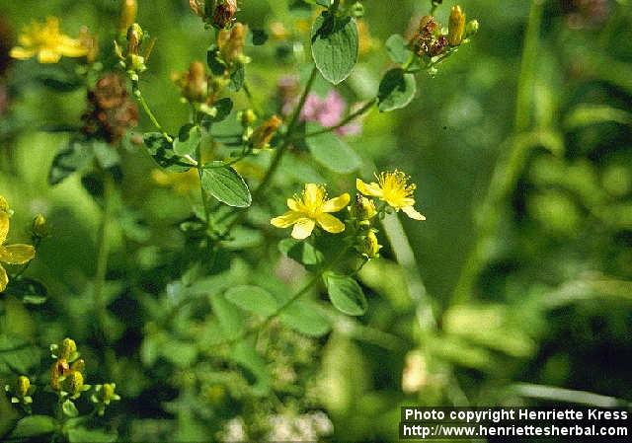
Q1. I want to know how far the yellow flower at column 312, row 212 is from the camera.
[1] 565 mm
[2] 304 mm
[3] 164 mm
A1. [2] 304 mm

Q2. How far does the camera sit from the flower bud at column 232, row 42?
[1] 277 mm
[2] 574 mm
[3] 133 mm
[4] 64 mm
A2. [1] 277 mm

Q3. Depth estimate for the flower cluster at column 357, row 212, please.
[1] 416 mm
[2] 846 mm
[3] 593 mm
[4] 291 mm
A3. [4] 291 mm

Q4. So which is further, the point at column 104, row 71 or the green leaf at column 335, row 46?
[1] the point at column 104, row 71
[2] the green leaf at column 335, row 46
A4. [1] the point at column 104, row 71

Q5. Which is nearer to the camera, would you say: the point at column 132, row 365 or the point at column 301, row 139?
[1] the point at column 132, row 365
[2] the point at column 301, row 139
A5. [2] the point at column 301, row 139

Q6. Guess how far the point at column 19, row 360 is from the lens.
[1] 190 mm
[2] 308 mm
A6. [2] 308 mm

